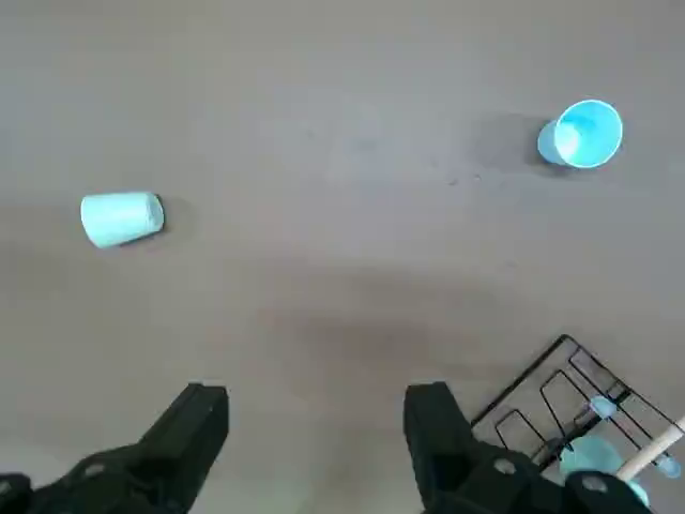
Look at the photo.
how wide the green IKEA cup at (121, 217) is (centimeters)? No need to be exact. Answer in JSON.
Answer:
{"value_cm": 7}
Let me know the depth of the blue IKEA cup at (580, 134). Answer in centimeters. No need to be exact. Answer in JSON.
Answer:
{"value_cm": 53}
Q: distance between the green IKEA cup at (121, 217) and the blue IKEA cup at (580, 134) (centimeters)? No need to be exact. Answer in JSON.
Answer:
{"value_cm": 61}
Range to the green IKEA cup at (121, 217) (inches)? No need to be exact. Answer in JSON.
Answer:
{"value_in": 22}
